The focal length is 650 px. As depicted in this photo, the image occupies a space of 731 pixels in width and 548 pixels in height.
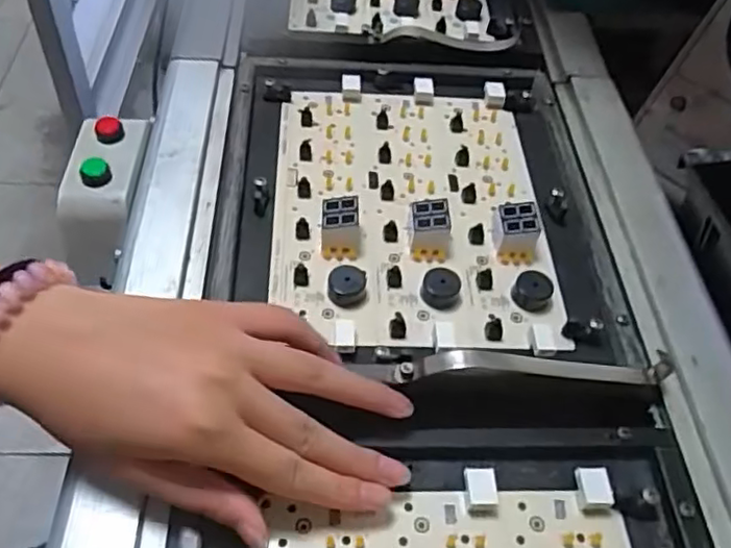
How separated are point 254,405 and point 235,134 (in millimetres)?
218

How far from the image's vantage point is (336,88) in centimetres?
47.7

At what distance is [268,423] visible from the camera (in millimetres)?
261

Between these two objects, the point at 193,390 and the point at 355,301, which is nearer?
the point at 193,390

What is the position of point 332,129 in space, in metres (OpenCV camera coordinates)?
(-0.023, -0.098, 0.443)

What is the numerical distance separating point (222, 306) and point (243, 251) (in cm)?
9.8

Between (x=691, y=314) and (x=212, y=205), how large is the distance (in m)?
0.280

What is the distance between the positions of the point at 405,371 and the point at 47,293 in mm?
165

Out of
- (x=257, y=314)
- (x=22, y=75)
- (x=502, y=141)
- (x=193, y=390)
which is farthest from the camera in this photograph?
(x=22, y=75)

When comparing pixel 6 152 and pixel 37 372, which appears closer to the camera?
pixel 37 372

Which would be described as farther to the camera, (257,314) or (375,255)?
(375,255)

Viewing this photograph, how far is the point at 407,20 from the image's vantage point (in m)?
0.525

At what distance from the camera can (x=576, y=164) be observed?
44.5 cm

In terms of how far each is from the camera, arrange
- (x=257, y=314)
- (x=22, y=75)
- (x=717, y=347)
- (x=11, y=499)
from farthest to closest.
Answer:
(x=22, y=75)
(x=11, y=499)
(x=717, y=347)
(x=257, y=314)

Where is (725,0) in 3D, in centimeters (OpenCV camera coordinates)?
(25.3, -19.3, 46.5)

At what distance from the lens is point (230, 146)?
413 millimetres

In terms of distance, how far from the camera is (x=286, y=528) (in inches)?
11.30

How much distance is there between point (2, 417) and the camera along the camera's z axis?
102.7cm

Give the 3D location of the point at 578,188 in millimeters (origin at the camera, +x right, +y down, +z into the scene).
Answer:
(138, -56, 428)

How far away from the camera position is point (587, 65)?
511 millimetres

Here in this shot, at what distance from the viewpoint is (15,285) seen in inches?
9.85

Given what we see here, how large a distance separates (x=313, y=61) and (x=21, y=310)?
11.93 inches

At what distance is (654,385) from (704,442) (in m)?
0.034
